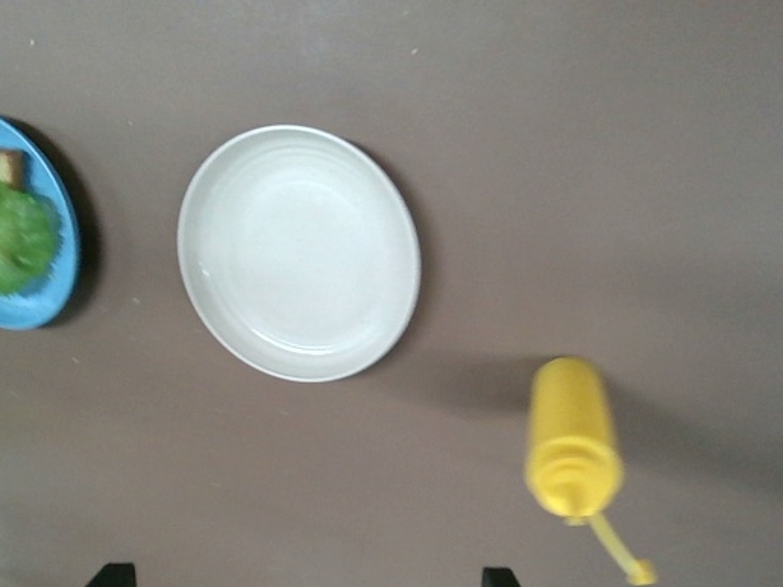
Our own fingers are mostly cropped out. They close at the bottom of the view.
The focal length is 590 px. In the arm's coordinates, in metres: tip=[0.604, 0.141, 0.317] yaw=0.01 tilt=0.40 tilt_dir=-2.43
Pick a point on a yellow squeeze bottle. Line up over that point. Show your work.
Yellow squeeze bottle: pixel (574, 469)
Spot straight below the gripper: (462, 299)
Gap right in the picture ≈ 0.080 m
Gap up in the picture ≈ -0.051 m
Picture right, in the arm's axes = (cos(yaw), sin(yaw)) = (cos(0.01), sin(0.01)) = (1.000, 0.010)
Picture up, in the arm's axes = (-sin(yaw), cos(yaw)) = (-0.010, 1.000)
Move = gap right · picture right + gap up · picture up = 0.080 · (1.000, 0.010) + (-0.051) · (-0.010, 1.000) = (0.081, -0.050) m
Target = tip + move = (0.604, 0.141) + (0.081, -0.050) = (0.685, 0.091) m
Distance to move = √(0.081² + (-0.050)²) = 0.095 m
Lined up to begin with (within 0.02 m)? 0.095 ≥ 0.02, so no
